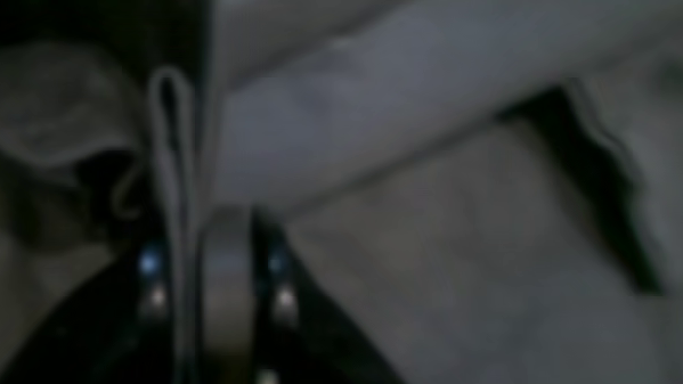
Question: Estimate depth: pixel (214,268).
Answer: About 8.9 cm

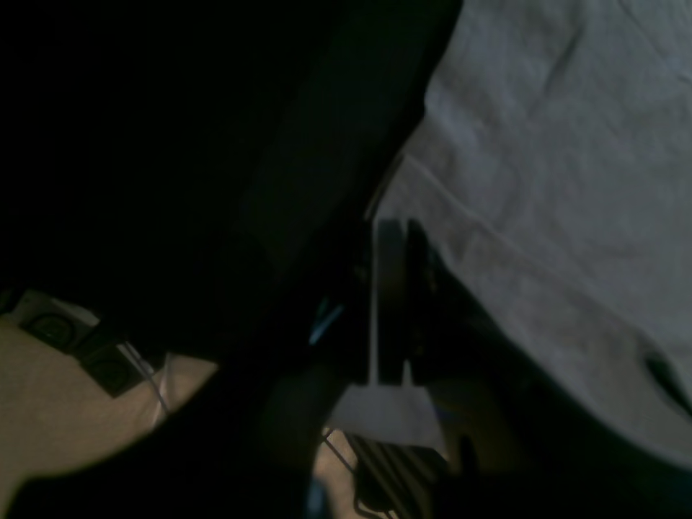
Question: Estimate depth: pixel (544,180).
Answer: About 20.5 cm

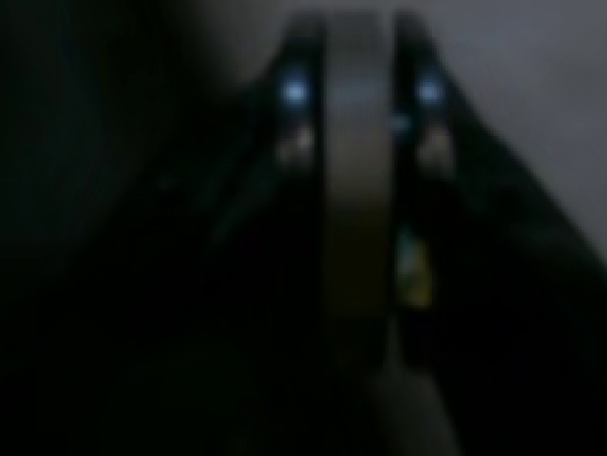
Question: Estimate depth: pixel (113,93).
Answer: About 16.6 cm

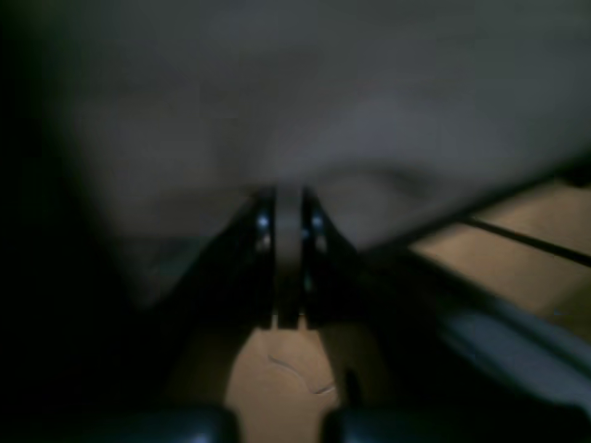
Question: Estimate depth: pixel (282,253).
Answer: About 9.5 cm

